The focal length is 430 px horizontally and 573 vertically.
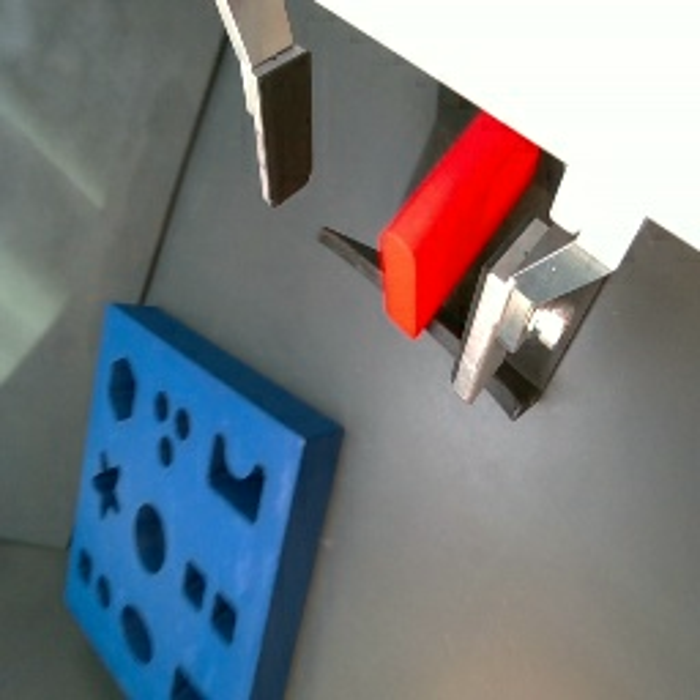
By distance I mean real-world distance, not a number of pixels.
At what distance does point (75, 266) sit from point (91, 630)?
253mm

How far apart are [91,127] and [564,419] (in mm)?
400

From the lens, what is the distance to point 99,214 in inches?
15.24

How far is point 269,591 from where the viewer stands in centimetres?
27.9

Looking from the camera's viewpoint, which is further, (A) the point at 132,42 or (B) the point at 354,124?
(A) the point at 132,42

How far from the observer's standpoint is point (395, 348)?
0.940ft

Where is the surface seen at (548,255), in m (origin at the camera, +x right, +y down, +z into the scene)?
(0.046, -0.016, 0.095)

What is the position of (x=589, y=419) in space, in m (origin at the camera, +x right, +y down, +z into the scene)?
(0.133, 0.027, 0.228)

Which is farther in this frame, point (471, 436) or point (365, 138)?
point (365, 138)

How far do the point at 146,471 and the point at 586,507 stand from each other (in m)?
0.313

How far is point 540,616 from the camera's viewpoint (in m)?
0.240

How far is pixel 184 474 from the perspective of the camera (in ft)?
1.055

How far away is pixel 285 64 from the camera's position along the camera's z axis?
0.471 ft

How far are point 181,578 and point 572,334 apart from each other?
296 millimetres

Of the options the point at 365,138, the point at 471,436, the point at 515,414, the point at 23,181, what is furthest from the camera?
the point at 23,181

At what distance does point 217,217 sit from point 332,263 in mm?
125

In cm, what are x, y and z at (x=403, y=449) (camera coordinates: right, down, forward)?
(4.1, 4.8, 28.4)

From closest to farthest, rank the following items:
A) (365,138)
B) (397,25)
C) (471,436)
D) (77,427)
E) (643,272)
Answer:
(397,25)
(643,272)
(471,436)
(365,138)
(77,427)

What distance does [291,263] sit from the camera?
0.332 metres

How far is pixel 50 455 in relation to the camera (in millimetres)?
454

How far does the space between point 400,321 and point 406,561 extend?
13.8 centimetres

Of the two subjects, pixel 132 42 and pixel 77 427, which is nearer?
pixel 132 42

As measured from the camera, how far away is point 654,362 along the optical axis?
213 mm
